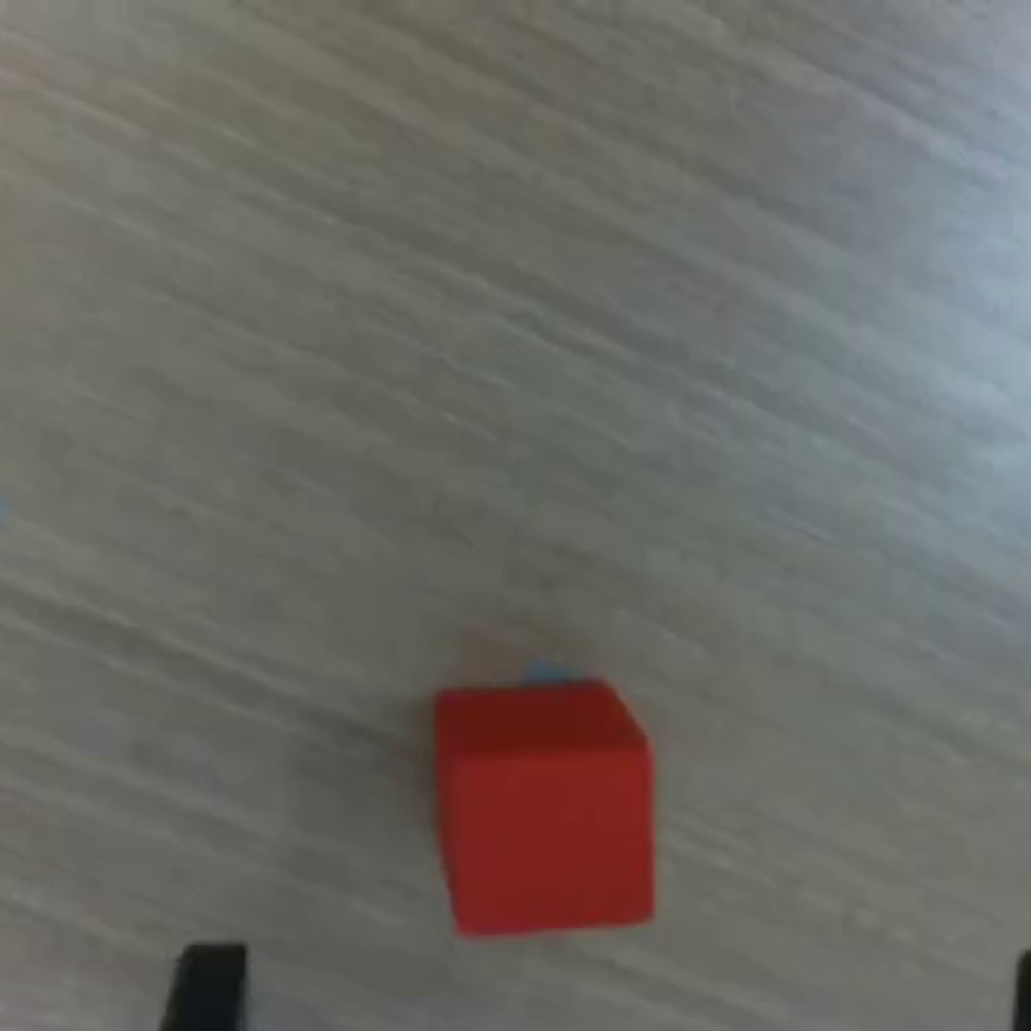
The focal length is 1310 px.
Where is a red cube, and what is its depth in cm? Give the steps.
Pixel: (542, 767)
Endpoints: (538, 688), (554, 928)
Size in pixels = √((554 - 538)² + (928 - 688)²) = 241 px
True size ≈ 3.2 cm
Depth = focal length · true size / size in pixels = 1310 · 3.2 / 241 = 17.4 cm
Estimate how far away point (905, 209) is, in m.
0.177
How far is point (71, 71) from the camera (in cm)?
16.7
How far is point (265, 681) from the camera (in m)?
0.187
